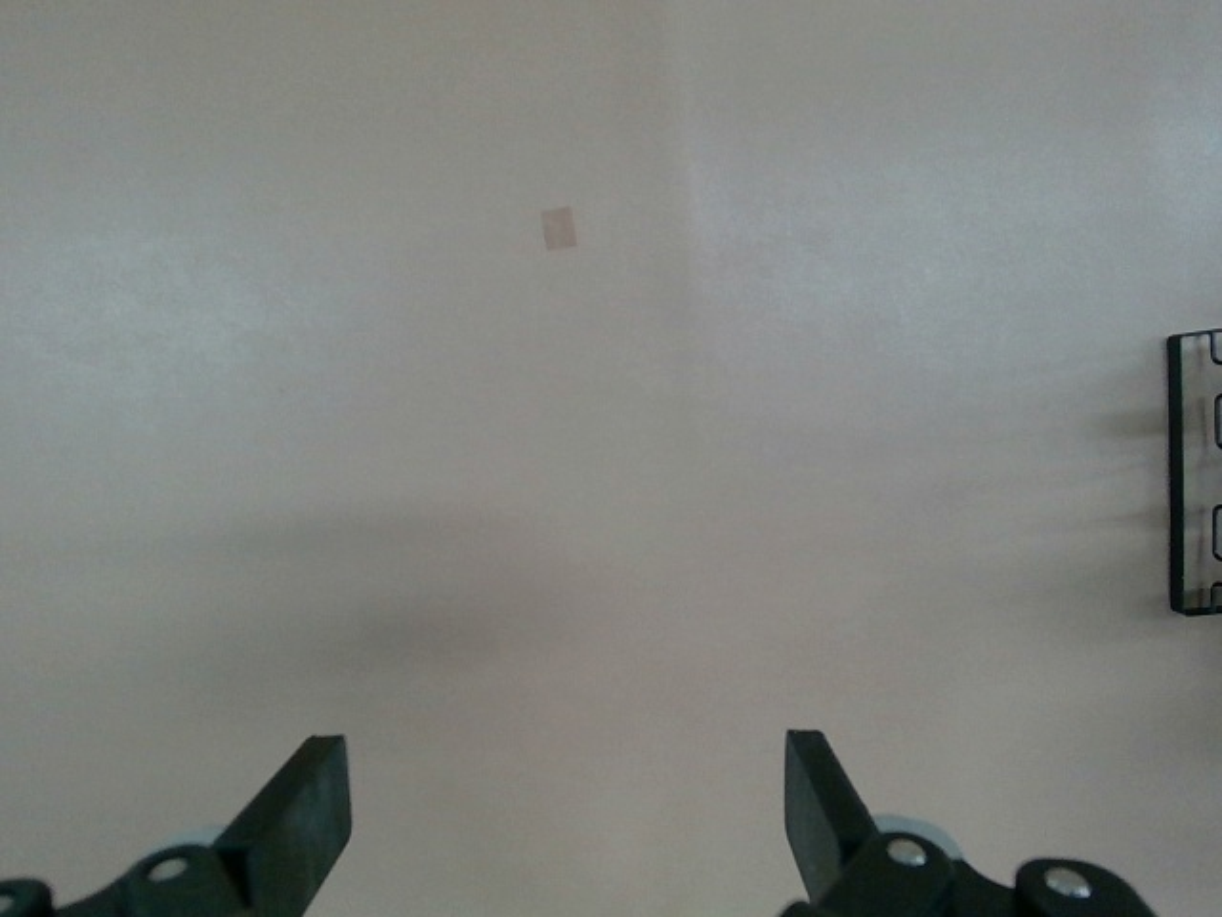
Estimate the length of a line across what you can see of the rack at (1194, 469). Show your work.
True size ≈ 22.7 cm
Edge pixels: (1193, 333), (1193, 616)
Size in pixels = 616 - 333 = 283 px
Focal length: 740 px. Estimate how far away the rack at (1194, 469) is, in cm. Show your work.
Distance = focal length × true size / size in pixels = 740 × 22.7 / 283 = 59.4 cm
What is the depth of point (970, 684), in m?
0.610
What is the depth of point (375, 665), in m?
0.612
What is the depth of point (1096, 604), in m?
0.599
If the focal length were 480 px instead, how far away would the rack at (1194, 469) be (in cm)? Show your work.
Distance = focal length × true size / size in pixels = 480 × 22.7 / 283 = 38.5 cm
